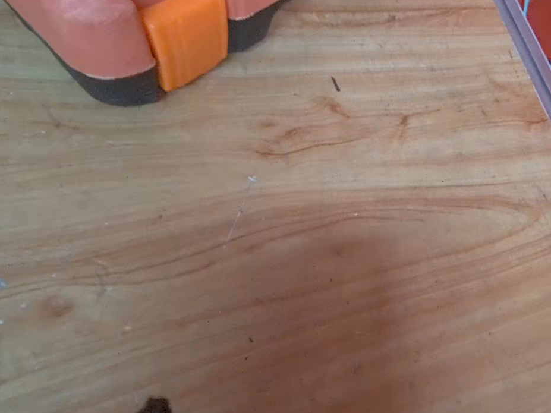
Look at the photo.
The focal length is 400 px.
what is distance of the point at column 85, row 238 to the camera
Use inches. A rough figure will do.
=> about 7in
How far off is the point at column 447, row 388 from whoever took this picture? Use inches. A rough figure will do.
=> about 6in
I'm wondering how far the point at column 85, row 364 is from the point at column 535, row 369. Use inches. A rough figure will do.
=> about 7in
If I drew a straight line from the point at column 318, row 185 to the point at column 85, row 238, how long would it be? Use inches. A rough figure will do.
=> about 4in
Could you estimate how far the point at column 535, row 369 is from the camera? Use inches. A rough figure will do.
=> about 6in
For this image, is the camera closer to the point at column 72, row 396 or not, when compared with the point at column 318, row 185? Return a boolean.
=> true
Depth to the point at column 85, row 364, please. Use inches. A rough figure will do.
=> about 6in
From this vantage point, how far off is the point at column 254, row 210? Use inches. A rough figure will do.
=> about 7in
